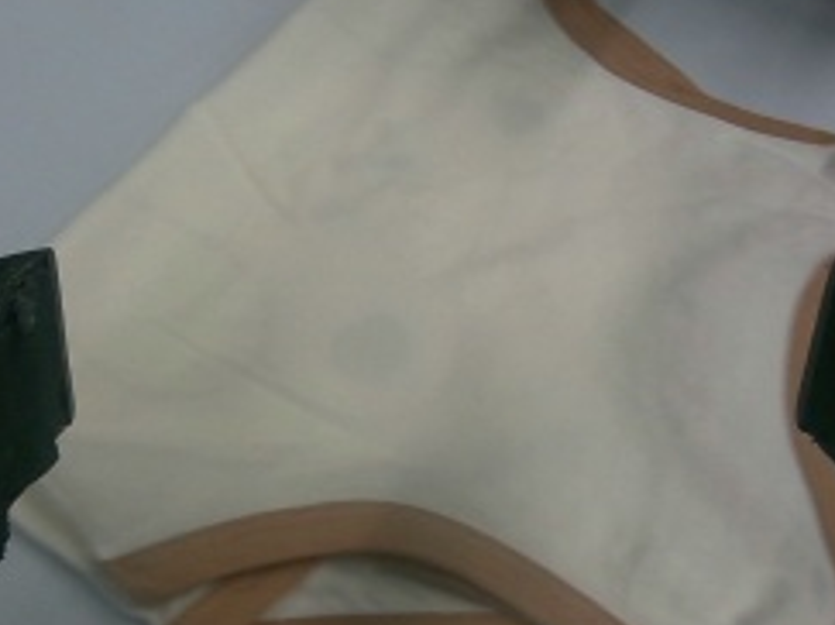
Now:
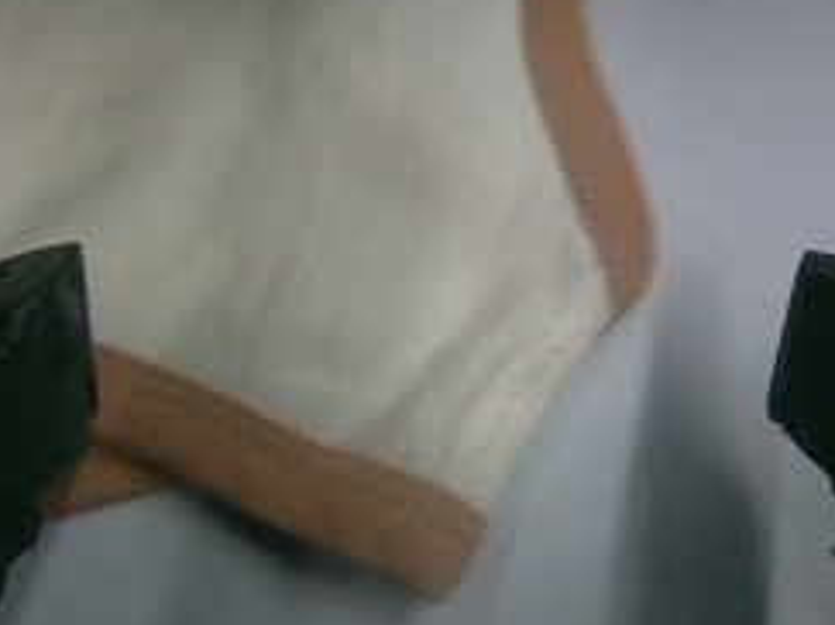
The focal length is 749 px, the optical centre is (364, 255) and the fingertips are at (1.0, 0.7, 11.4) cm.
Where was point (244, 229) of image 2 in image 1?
[619, 506]
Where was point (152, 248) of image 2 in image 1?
[558, 505]
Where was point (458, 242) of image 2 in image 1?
[754, 551]
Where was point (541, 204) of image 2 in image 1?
[803, 539]
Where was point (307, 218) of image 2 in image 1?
[660, 509]
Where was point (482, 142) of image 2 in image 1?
[767, 487]
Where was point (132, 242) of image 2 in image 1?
[545, 494]
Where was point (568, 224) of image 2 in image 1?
[820, 556]
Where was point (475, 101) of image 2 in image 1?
[764, 460]
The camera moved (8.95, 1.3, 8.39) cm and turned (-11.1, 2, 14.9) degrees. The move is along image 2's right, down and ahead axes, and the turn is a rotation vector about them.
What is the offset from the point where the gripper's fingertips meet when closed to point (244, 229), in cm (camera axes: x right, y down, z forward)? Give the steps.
Match in image 1: (619, 506)
Lens distortion: small
Without the rotation = (619, 506) rotated by (11.1, -2, -14.9) degrees = (617, 286)
Shift in x = 617 − 244 = 373 px
Pixels from centre = 617 − 364 = 253 px
Depth = (focal length × move right − pixels from centre × move ahead) ÷ shift = (749 × 8.95 − 253 × 8.39) ÷ 373 = (6703.55 − 2122.67) ÷ 373 = 4580.88 ÷ 373 = 12.3 cm
Right of the camera = (x − centre x) × depth ÷ focal length = (244 − 364) × 12.3 ÷ 749 = -2.0 cm
Down from the camera = (y − centre y) × depth ÷ focal length = (229 − 255) × 12.3 ÷ 749 = -0.4 cm
Offset = (right, down, depth) − fingertips = (-2.0, -0.4, 12.3) − (1.0, 0.7, 11.4) = (-3.0, -1.1, 0.9) cm
Is that point where the fingertips would close? maybe
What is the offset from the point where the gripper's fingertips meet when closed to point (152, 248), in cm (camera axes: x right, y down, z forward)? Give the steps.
Match in image 1: (558, 505)
Lens distortion: small
Without the rotation = (558, 505) rotated by (11.1, -2, -14.9) degrees = (561, 300)
Shift in x = 561 − 152 = 409 px
Pixels from centre = 561 − 364 = 197 px
Depth = (focal length × move right − pixels from centre × move ahead) ÷ shift = (749 × 8.95 − 197 × 8.39) ÷ 409 = (6703.55 − 1652.83) ÷ 409 = 5050.72 ÷ 409 = 12.3 cm
Right of the camera = (x − centre x) × depth ÷ focal length = (152 − 364) × 12.3 ÷ 749 = -3.5 cm
Down from the camera = (y − centre y) × depth ÷ focal length = (248 − 255) × 12.3 ÷ 749 = -0.1 cm
Offset = (right, down, depth) − fingertips = (-3.5, -0.1, 12.3) − (1.0, 0.7, 11.4) = (-4.5, -0.8, 0.9) cm
Is that point where the fingertips would close? maybe
